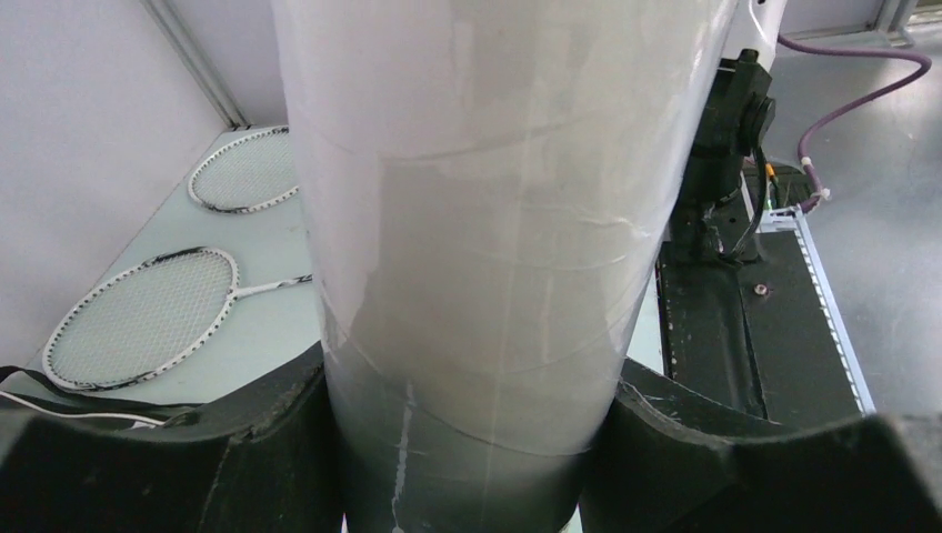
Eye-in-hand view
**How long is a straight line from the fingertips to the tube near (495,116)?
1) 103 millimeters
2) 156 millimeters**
1)

